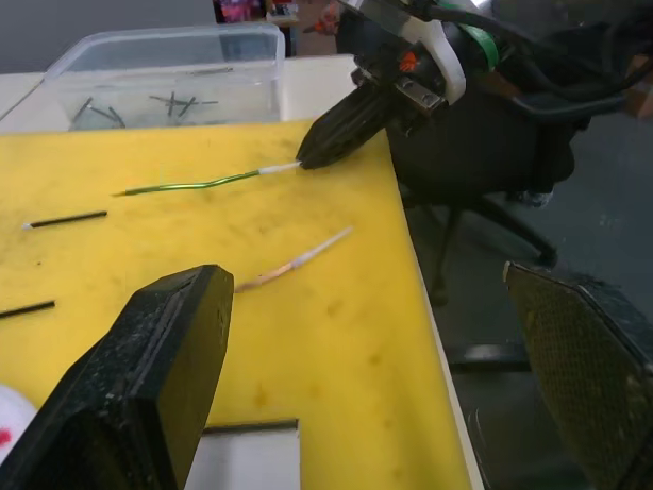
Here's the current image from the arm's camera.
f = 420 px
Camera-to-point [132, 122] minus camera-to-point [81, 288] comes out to 16.7 cm.
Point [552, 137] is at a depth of 84.8 cm.
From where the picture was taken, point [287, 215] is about 28.4 cm away.
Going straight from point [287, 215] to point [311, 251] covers 4.0 cm.
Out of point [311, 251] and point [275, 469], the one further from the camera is point [311, 251].
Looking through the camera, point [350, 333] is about 21.4 cm away.
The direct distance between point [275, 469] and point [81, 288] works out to 15.7 cm.
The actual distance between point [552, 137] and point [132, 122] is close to 79.1 cm.
